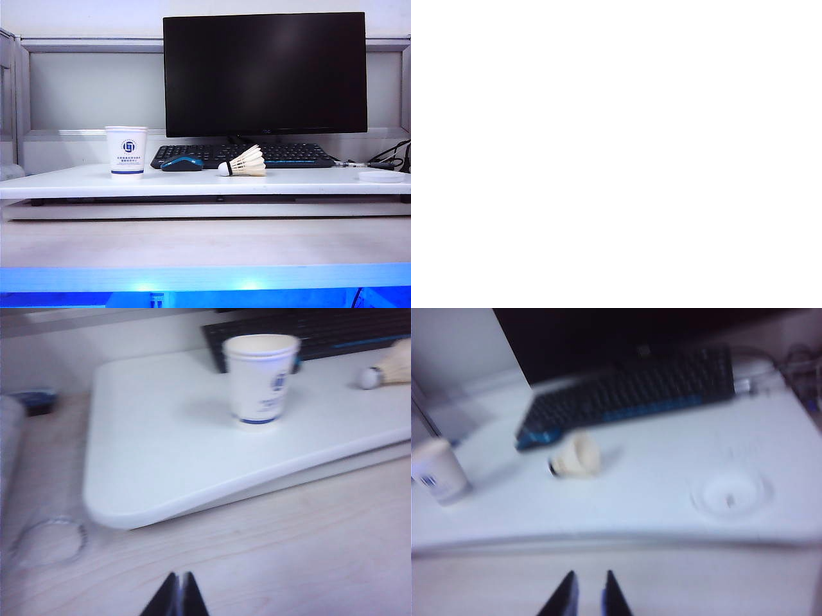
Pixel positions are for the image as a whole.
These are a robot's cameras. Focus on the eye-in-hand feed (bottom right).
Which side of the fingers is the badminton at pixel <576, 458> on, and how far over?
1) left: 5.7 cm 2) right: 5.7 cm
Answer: 1)
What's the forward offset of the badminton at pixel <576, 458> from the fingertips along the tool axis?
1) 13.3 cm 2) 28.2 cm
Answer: 2)
